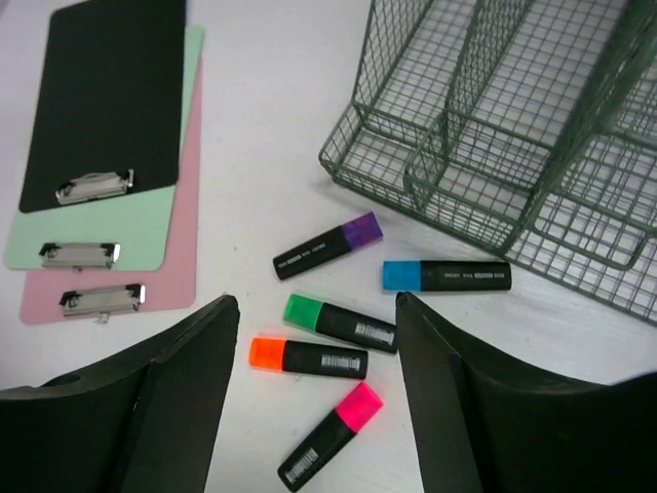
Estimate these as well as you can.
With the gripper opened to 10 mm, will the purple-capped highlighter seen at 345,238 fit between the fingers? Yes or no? no
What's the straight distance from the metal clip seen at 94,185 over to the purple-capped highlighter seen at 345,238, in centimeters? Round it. 31 cm
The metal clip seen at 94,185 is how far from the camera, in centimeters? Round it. 47 cm
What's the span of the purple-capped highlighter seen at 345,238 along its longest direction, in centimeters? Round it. 11 cm
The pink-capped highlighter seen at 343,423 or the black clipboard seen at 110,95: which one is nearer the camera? the pink-capped highlighter
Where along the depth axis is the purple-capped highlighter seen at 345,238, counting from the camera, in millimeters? 370 mm
